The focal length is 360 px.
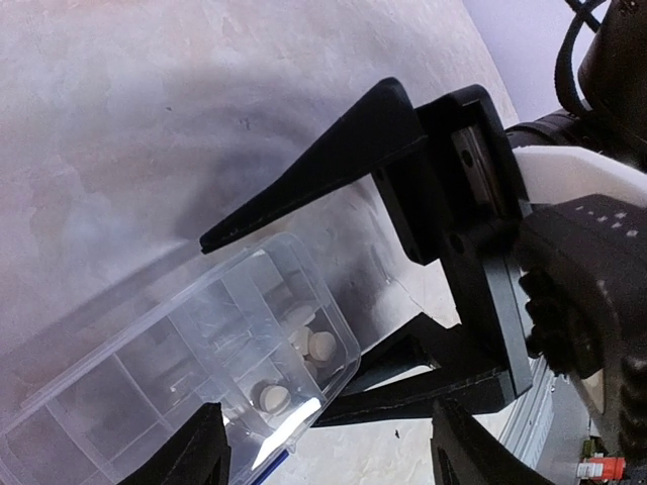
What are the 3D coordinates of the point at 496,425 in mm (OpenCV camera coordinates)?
(154, 163, 265)

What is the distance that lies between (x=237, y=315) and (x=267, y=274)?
0.87 inches

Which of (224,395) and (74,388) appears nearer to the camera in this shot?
(74,388)

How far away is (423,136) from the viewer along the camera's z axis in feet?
0.313

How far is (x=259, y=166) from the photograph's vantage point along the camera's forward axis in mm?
152

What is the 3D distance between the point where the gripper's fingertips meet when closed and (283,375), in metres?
0.049

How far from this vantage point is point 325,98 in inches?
7.51

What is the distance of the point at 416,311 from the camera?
0.207 metres

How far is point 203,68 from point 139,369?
0.126 meters

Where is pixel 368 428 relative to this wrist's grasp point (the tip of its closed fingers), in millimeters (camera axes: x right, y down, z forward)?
(21, 44, 70)

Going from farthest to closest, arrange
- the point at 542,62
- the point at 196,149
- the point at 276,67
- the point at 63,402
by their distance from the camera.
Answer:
1. the point at 542,62
2. the point at 276,67
3. the point at 196,149
4. the point at 63,402

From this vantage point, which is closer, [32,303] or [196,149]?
[32,303]

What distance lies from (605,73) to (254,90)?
0.152 metres

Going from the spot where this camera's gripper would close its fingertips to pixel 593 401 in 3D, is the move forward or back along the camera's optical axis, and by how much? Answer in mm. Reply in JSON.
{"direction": "back", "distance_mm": 48}

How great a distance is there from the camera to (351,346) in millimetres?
167

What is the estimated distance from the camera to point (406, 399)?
0.113m

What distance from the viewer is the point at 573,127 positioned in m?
0.115

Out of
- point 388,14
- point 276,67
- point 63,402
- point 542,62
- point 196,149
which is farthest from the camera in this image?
point 542,62

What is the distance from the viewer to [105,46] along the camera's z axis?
110 millimetres

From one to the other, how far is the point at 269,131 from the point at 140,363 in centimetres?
11.3

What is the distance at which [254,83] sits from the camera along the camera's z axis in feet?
0.520

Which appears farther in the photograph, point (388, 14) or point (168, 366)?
point (388, 14)

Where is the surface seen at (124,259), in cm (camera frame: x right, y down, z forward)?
(-6.7, 0.5, 10.7)

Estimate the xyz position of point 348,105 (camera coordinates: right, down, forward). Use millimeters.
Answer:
(14, -82, 203)

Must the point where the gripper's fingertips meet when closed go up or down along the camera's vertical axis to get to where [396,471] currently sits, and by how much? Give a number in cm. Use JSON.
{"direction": "down", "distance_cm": 7.9}

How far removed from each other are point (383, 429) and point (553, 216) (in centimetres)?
15.3

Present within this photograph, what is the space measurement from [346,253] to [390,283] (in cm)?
3.6
